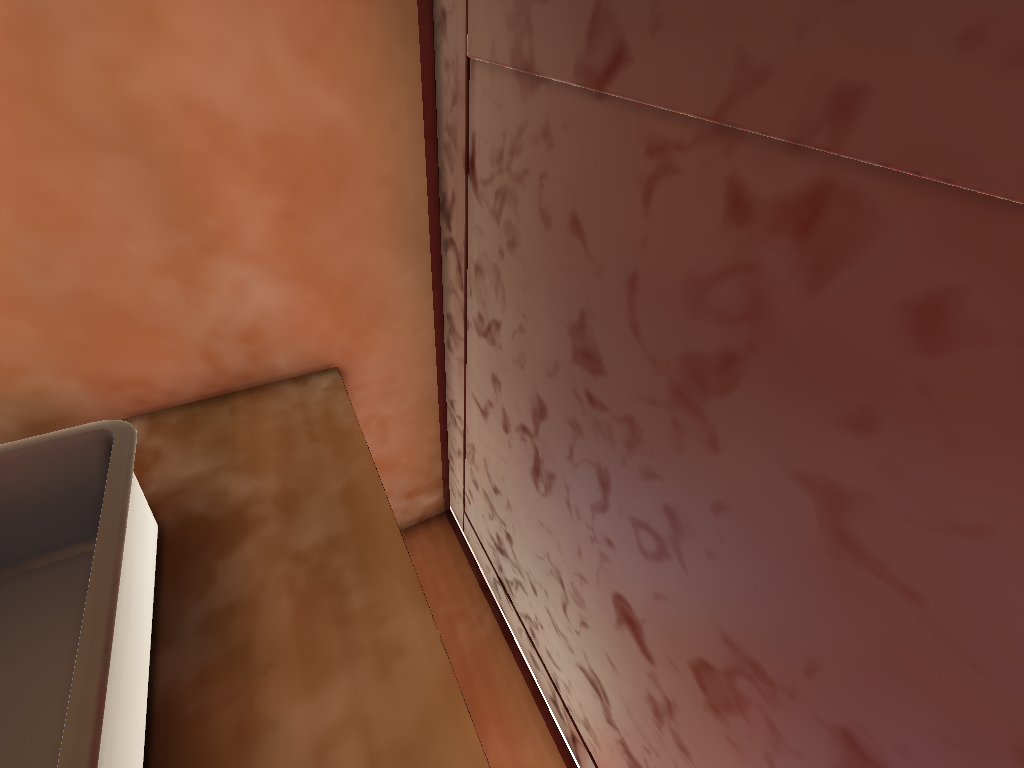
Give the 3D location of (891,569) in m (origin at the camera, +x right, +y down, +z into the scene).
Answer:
(0.105, 0.051, 0.112)

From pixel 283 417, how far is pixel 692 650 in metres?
0.302

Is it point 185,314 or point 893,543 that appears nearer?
point 893,543

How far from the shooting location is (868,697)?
0.128 metres

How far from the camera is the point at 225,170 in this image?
23.8cm

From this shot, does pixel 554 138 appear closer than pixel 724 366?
No

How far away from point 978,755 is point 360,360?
0.382m

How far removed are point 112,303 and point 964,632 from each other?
403 mm

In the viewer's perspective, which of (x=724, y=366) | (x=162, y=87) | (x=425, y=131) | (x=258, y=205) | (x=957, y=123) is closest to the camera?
(x=957, y=123)

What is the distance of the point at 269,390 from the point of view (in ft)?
1.076

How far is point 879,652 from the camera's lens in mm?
121

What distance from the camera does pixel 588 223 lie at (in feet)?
0.591

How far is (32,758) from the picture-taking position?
0.163 m

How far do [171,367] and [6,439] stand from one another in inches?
4.08

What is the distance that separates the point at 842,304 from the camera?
0.105 meters

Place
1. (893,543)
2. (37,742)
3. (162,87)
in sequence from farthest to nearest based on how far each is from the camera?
1. (162,87)
2. (37,742)
3. (893,543)

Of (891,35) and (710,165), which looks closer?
(891,35)

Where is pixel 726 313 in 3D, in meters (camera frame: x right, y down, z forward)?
(0.071, -0.023, 0.134)

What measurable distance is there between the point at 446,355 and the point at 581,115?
0.908 ft

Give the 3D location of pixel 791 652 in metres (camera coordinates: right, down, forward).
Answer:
(0.102, 0.098, 0.149)

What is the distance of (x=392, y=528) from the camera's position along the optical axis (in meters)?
0.250

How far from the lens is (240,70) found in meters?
0.216

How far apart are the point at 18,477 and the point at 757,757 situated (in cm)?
36.5
